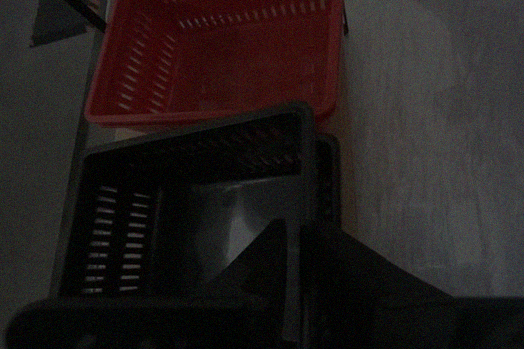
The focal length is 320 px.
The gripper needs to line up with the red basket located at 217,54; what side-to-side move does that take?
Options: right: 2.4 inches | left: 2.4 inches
left: 2.4 inches
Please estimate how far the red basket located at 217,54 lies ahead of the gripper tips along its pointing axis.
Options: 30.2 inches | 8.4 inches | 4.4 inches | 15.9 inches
8.4 inches
